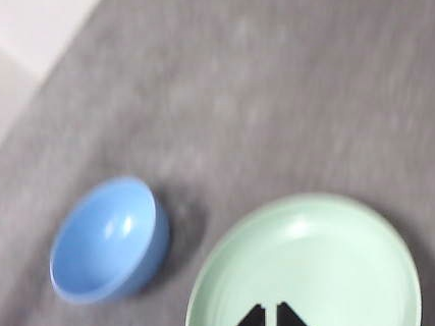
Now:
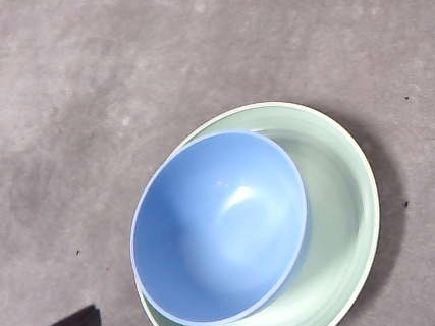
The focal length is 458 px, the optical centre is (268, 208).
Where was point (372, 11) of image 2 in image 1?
[407, 125]
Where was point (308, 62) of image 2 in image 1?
[350, 165]
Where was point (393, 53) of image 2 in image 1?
[428, 160]
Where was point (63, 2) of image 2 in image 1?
[133, 107]
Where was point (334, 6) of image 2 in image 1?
[374, 119]
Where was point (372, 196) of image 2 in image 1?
[413, 286]
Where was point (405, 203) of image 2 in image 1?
out of view
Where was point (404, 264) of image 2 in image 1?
out of view
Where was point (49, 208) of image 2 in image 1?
hidden
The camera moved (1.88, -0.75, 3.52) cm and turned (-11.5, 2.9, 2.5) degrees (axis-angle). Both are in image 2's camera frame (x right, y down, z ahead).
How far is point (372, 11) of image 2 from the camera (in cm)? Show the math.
Same point in image 1: (407, 125)
Lens distortion: small
Without the rotation = (407, 125) rotated by (11.5, -2.9, -2.5) degrees = (384, 21)
Parallax in x = 384 - 372 = 12 px
Pixels from centre = 384 - 268 = 116 px
Depth = (focal length * move right - pixels from centre * move ahead) / parallax = (458 * 1.88 - 116 * 3.52) / 12 = (861.04 - 408.32) / 12 = 452.72 / 12 = 37.7 cm
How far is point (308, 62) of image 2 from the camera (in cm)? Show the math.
Same point in image 1: (350, 165)
Lens distortion: small
Without the rotation = (350, 165) rotated by (11.5, -2.9, -2.5) degrees = (325, 67)
Parallax in x = 325 - 308 = 17 px
Pixels from centre = 325 - 268 = 57 px
Depth = (focal length * move right - pixels from centre * move ahead) / parallax = (458 * 1.88 - 57 * 3.52) / 17 = (861.04 - 200.64) / 17 = 660.4 / 17 = 38.8 cm
